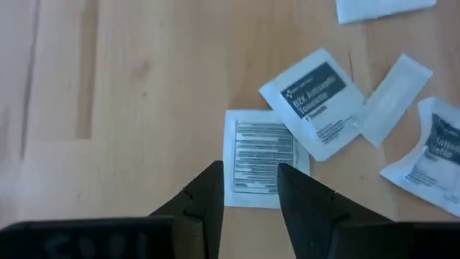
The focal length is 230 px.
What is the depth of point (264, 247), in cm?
12.9
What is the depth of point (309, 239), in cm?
7.3
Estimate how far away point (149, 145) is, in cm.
14.2
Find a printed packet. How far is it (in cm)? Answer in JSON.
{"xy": [262, 158], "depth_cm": 13.6}
